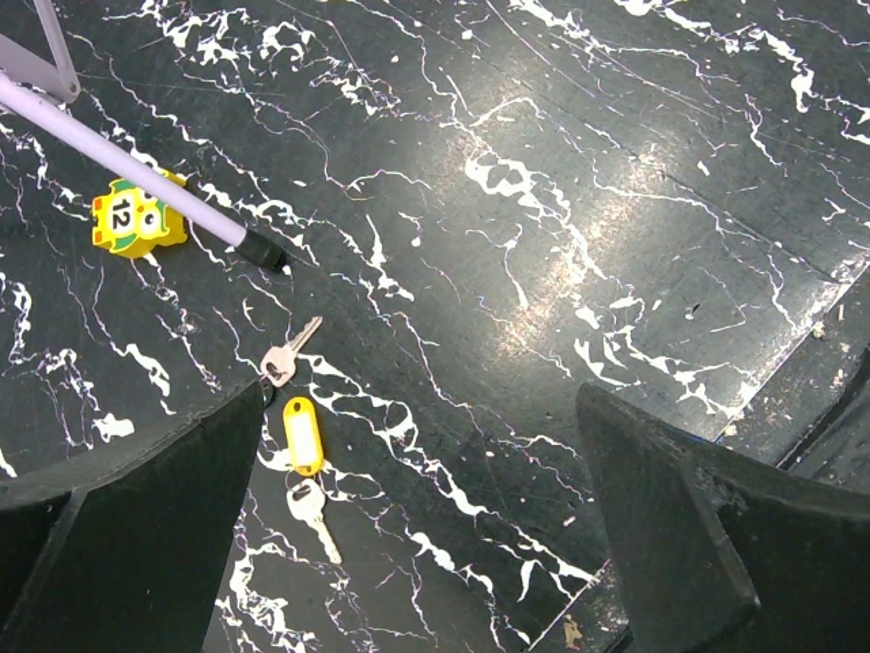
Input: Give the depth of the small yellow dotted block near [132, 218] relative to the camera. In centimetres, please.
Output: Approx. 37.5 centimetres
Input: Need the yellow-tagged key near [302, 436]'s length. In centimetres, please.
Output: Approx. 5.1 centimetres
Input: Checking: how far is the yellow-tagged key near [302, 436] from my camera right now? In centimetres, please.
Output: Approx. 33.0 centimetres
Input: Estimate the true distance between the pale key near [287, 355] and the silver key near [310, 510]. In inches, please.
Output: Approx. 3.9 inches
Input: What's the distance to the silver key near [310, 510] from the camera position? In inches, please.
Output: Approx. 12.8 inches
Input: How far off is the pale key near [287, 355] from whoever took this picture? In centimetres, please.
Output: Approx. 34.4 centimetres
